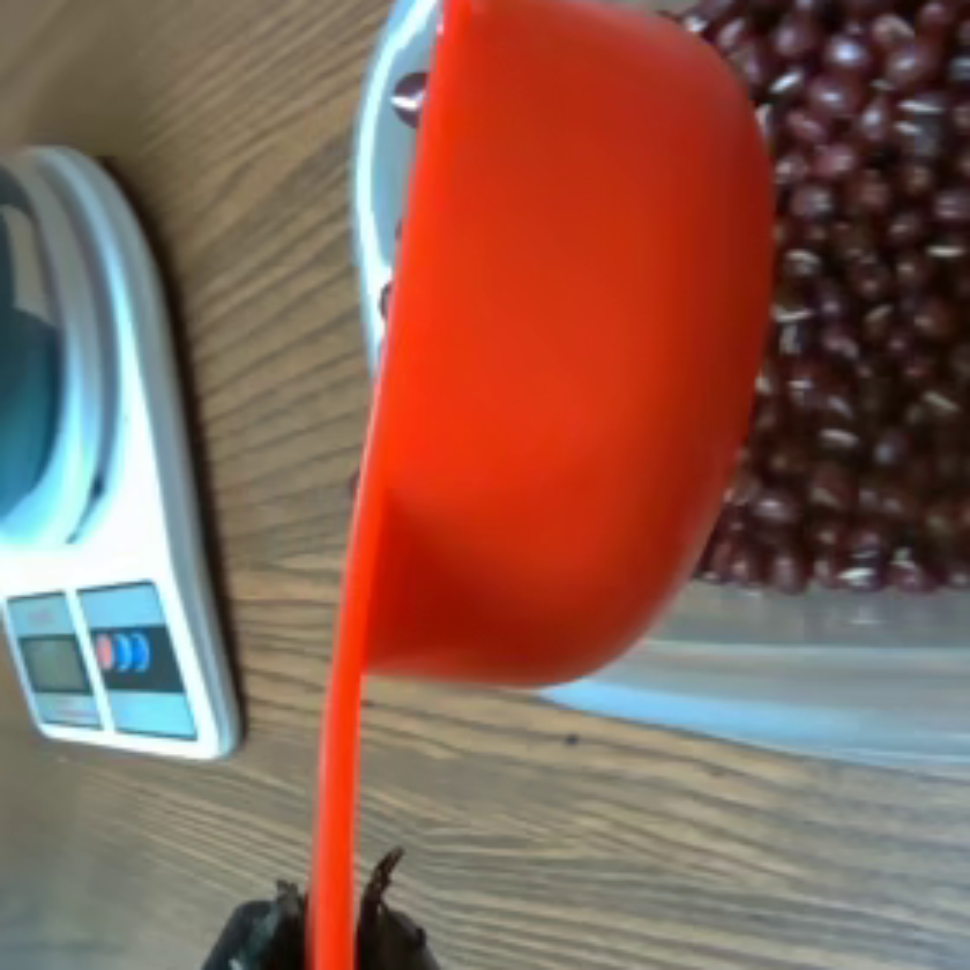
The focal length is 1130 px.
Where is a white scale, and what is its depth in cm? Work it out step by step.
Position in the image: (102, 576)
Opposite edges: (27, 150), (134, 751)
Apparent span = sqrt((134 - 27)^2 + (751 - 150)^2) = 610 px
Physical span ≈ 21.2 cm
Depth = focal length * physical span / apparent span = 1130 * 21.2 / 610 = 39.3 cm
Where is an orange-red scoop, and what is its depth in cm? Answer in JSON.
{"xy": [580, 296], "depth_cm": 9.3}
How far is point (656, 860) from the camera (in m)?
0.24
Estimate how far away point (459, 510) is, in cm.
9.4
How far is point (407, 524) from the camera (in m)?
0.09
